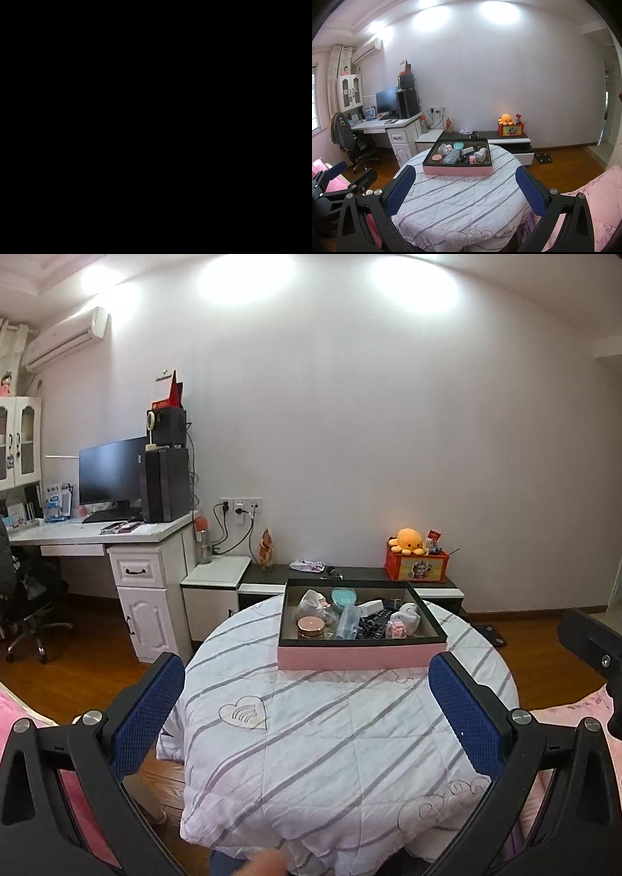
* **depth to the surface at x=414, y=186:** 0.40 metres
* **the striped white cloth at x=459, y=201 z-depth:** 0.34 metres
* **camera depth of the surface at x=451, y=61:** 1.42 metres
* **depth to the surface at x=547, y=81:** 1.35 metres
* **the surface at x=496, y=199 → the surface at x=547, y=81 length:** 1.81 metres
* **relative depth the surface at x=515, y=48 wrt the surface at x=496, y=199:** 0.93 metres
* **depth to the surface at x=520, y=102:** 1.53 metres
